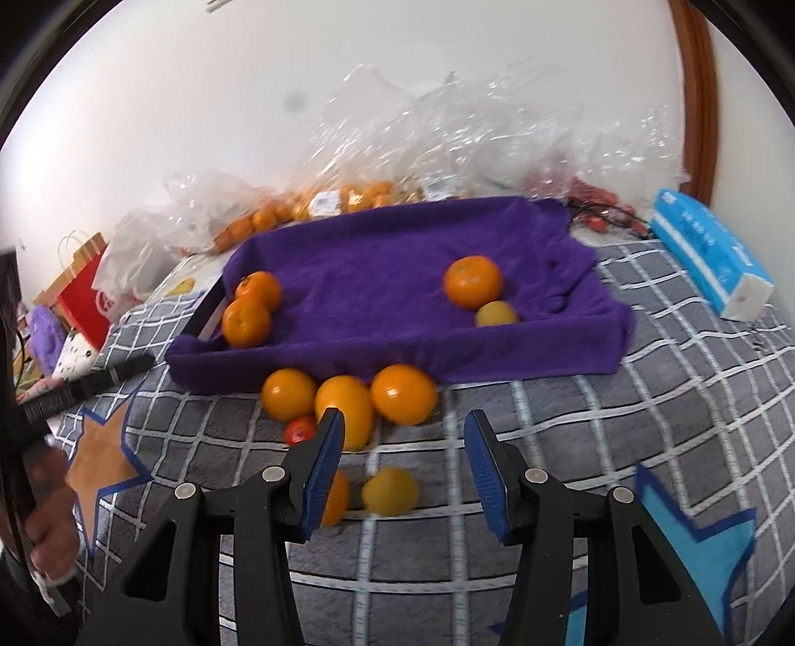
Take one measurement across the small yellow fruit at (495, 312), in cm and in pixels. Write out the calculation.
Physical size ≈ 2.6 cm
Edge pixels: (475, 315), (515, 311)
Size in pixels = √((515 − 475)² + (315 − 311)²) = 40 px
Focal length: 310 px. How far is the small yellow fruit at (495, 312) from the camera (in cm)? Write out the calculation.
Depth = focal length × physical size / size in pixels = 310 × 2.6 / 40 = 20.1 cm
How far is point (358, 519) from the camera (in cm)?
13.1
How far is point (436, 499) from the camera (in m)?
0.134
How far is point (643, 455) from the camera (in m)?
0.120
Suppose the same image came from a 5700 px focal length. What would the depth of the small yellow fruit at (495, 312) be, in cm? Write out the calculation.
Depth = focal length × physical size / size in pixels = 5700 × 2.6 / 40 = 370.5 cm
